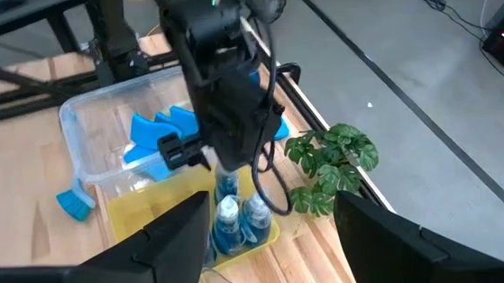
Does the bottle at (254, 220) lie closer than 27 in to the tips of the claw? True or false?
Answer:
true
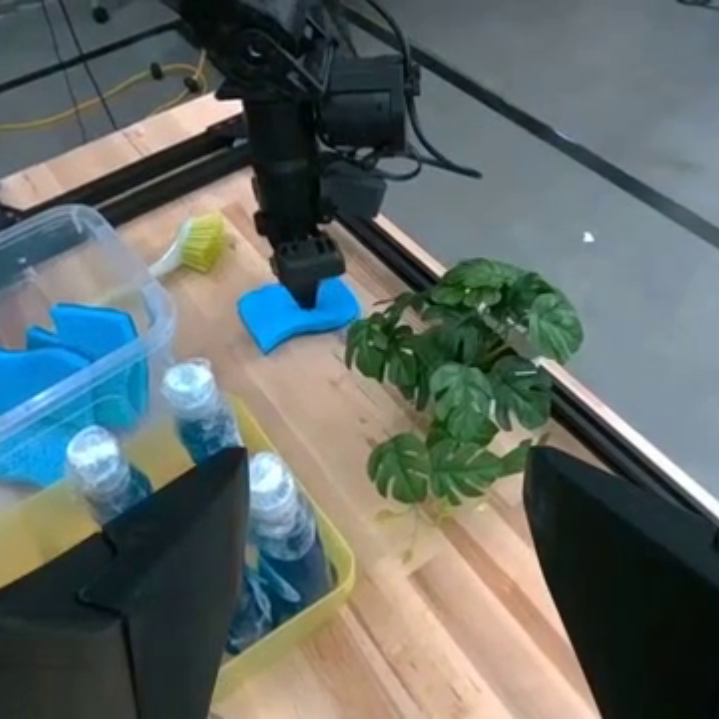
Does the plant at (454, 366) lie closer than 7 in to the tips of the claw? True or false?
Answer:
false
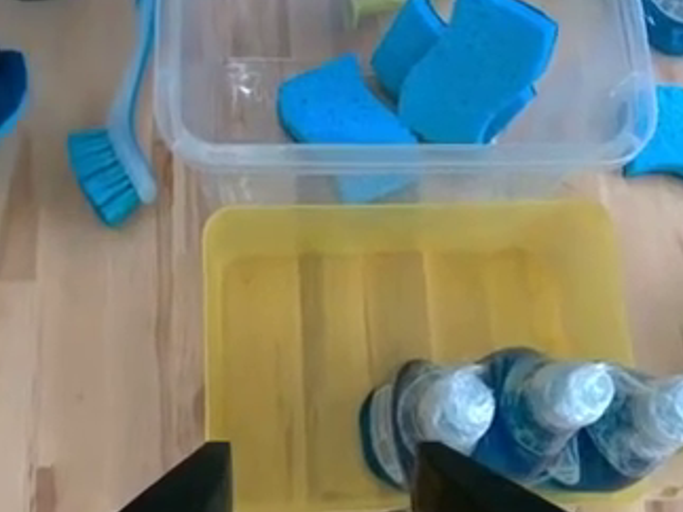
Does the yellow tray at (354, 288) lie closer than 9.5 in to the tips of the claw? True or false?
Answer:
false
